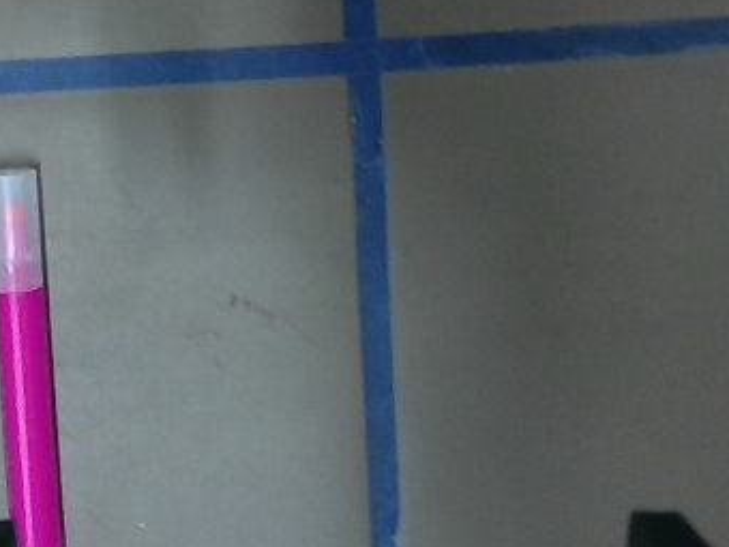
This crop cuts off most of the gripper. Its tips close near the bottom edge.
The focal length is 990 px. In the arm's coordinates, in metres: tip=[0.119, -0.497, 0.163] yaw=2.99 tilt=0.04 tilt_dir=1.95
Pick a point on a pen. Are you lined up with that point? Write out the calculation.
Pen: at (11, 187)
Going straight down, the gripper lands at: (273, 295)
Gap right in the image ~ -0.078 m
Gap up in the image ~ 0.037 m
Image right, in the arm's axes = (cos(yaw), sin(yaw)) = (cos(2.99), sin(2.99)) = (-0.989, 0.151)
Image up, in the arm's axes = (-sin(yaw), cos(yaw)) = (-0.151, -0.989)
Move = gap right * image right + gap up * image up = -0.078 * (-0.989, 0.151) + 0.037 * (-0.151, -0.989) = (0.072, -0.048) m
Goal = tip + move = (0.119, -0.497) + (0.072, -0.048) = (0.191, -0.545) m
Length of the move = sqrt(0.072**2 + (-0.048)**2) = 0.087 m
Lined up (within 0.02 m)? 0.087 >= 0.02, so no
